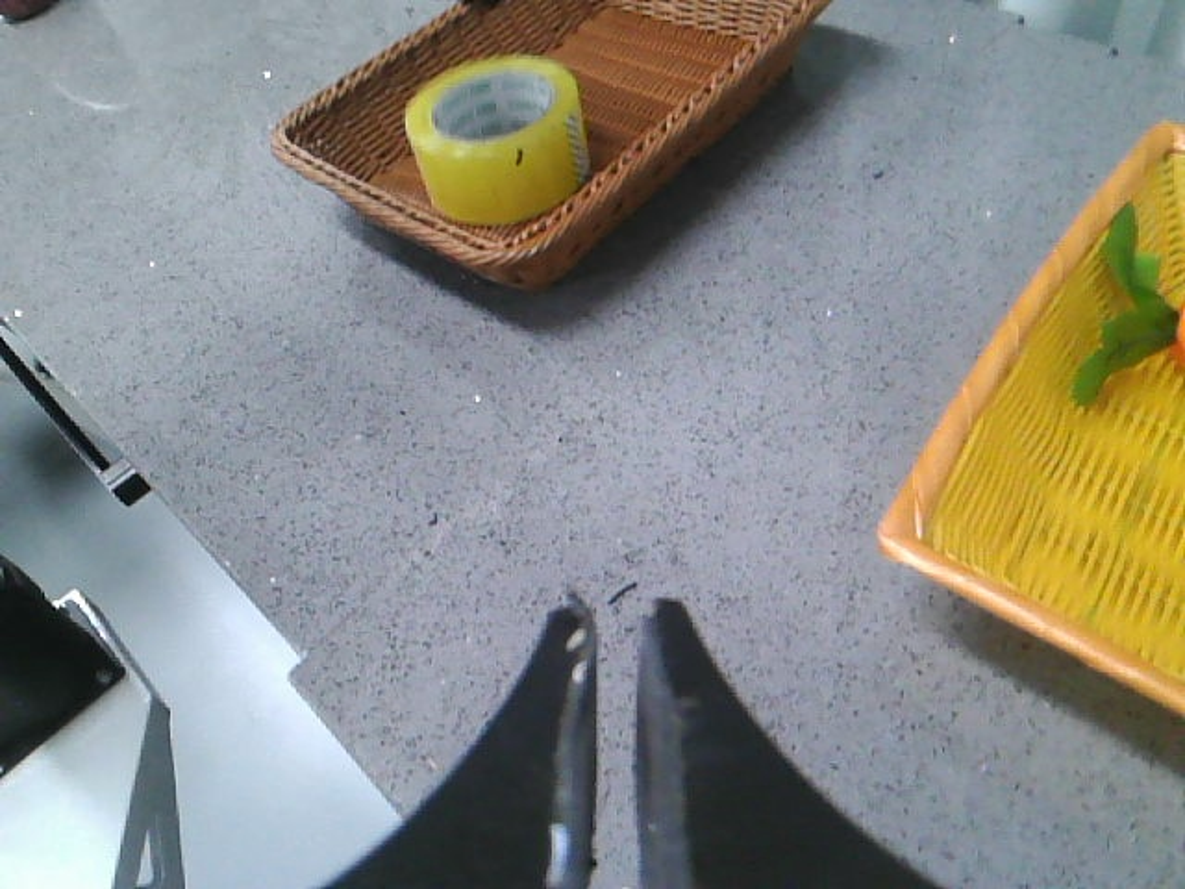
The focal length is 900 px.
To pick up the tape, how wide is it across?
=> 10.4 centimeters
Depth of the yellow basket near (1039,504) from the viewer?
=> 38.6 centimeters
